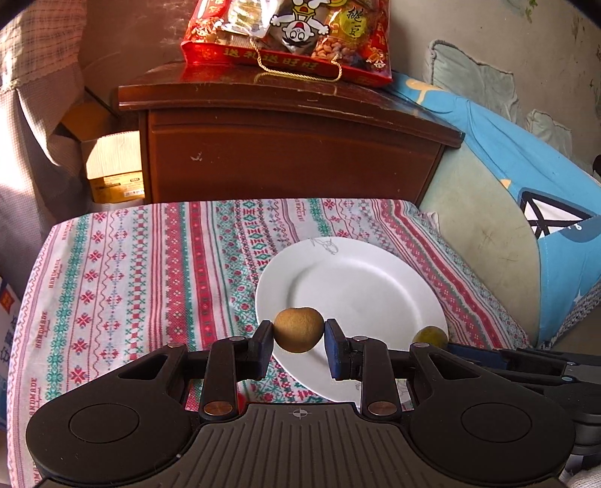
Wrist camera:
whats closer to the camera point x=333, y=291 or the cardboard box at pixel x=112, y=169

point x=333, y=291

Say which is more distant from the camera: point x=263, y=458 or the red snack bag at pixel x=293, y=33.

red snack bag at pixel x=293, y=33

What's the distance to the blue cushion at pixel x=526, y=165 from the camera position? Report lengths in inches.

10.7

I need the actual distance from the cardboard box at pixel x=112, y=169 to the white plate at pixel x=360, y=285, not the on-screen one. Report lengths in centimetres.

43.6

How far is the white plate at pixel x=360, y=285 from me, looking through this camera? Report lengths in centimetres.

30.7

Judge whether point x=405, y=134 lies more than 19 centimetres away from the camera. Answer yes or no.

yes

